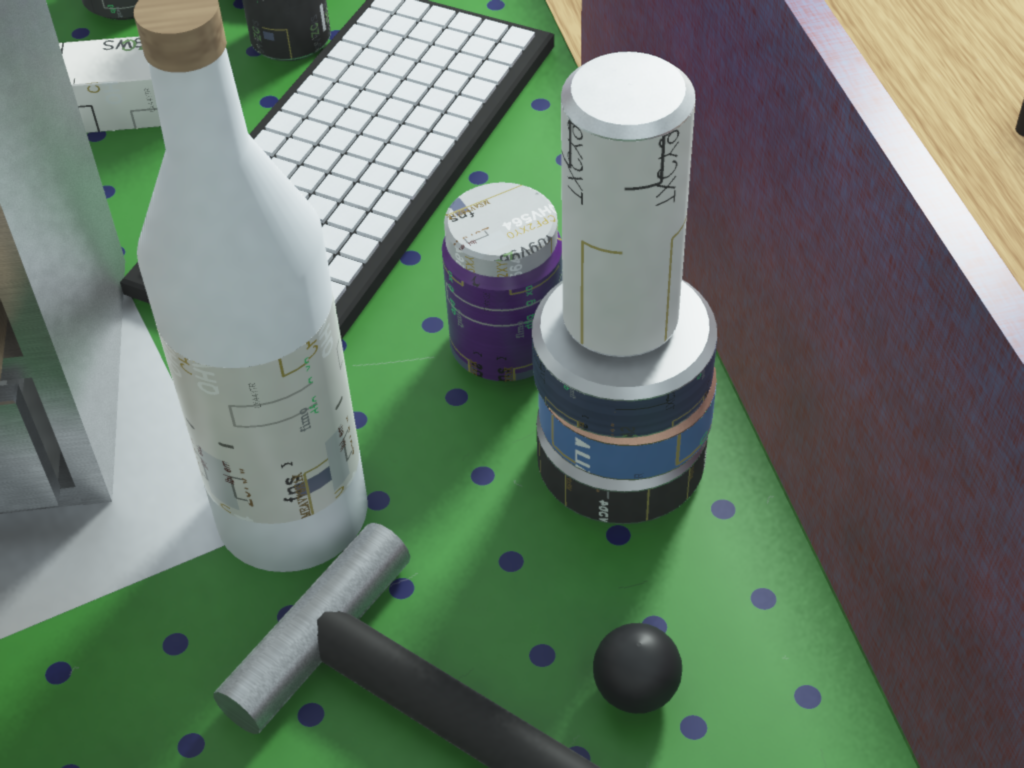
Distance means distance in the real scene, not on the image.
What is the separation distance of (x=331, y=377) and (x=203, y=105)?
154 millimetres

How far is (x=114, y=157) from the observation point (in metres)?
0.966

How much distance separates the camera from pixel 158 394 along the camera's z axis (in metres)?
0.839

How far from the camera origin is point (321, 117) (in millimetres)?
958

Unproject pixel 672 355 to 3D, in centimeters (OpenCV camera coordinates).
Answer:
(7.2, -1.3, 70.6)

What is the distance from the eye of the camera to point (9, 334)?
71.6cm

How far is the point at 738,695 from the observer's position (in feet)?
2.333

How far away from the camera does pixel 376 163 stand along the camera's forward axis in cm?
93.3

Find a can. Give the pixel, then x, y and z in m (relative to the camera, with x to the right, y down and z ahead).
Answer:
(624, 200), at (0.045, -0.073, 0.629)

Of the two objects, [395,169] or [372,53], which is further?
[372,53]

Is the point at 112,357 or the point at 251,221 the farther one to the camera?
the point at 112,357

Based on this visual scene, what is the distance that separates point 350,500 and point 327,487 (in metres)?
0.027

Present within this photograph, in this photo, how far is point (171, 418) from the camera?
0.828 metres

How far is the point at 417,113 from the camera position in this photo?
95.8 centimetres

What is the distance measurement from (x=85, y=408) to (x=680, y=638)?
0.997 feet

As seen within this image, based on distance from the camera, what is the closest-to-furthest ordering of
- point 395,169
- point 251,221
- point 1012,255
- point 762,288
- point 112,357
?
point 251,221
point 112,357
point 395,169
point 762,288
point 1012,255

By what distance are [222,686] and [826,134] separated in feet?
1.377

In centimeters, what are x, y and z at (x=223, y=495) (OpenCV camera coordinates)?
(-13.3, 5.2, 72.6)
